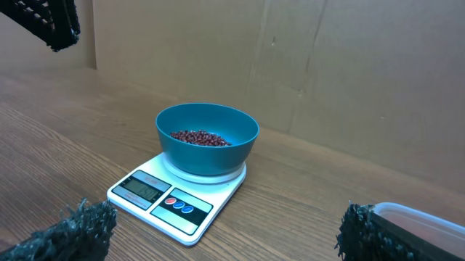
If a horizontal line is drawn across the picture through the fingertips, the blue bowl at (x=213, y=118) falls above it.
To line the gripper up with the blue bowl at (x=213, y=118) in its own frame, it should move 35 mm to the left and 102 mm down.
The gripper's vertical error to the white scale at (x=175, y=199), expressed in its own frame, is 158 mm down.
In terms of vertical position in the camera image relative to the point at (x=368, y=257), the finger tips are further up.
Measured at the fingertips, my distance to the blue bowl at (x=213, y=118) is 376 mm.
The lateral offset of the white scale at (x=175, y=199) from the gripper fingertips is 80 mm to the left.
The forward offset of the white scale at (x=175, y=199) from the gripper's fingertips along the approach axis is 191 mm.
